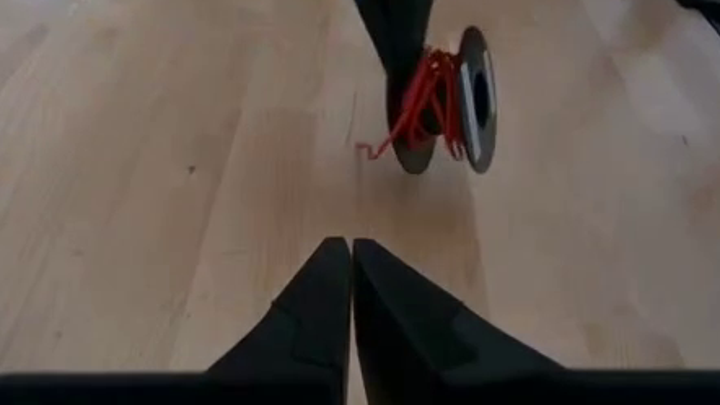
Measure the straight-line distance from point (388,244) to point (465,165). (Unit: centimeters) About 7.6 centimeters
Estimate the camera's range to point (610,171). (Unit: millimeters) About 318 millimeters
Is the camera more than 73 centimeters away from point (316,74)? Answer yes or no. No
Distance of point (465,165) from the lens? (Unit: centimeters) About 29.5 centimeters
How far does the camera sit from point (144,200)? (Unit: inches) About 9.2 inches
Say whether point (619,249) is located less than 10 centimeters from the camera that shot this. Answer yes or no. No
